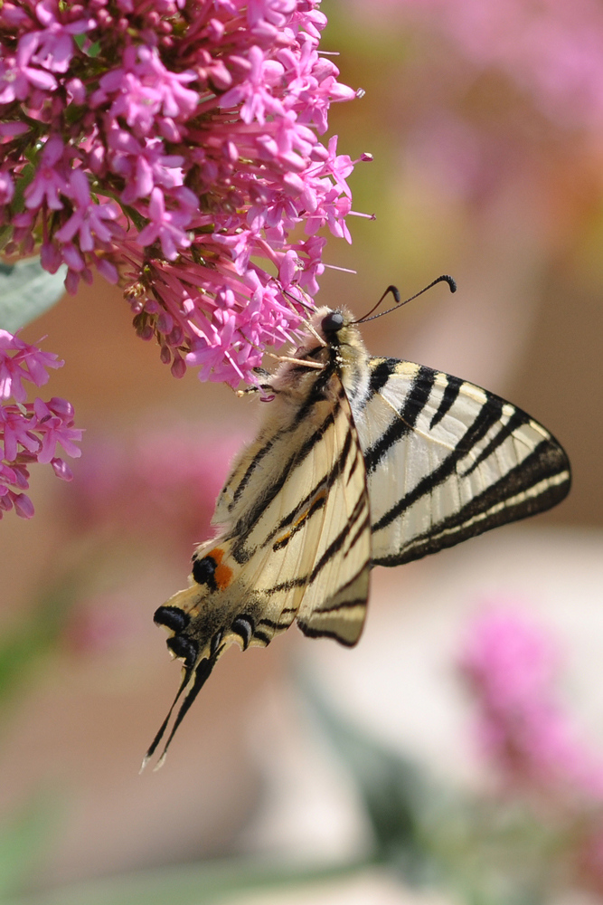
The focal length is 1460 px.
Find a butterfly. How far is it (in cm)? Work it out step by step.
Location: (349, 494)
Edges: (143, 762), (483, 389)
Size in pixels = sqrt((483 - 143)^2 + (762 - 389)^2) = 505 px
Actual size: about 4.9 cm
Depth = focal length * actual size / size in pixels = 1460 * 4.9 / 505 = 14.2 cm
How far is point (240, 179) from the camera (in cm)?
11.2
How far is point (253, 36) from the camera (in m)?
0.107
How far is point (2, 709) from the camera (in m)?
0.179
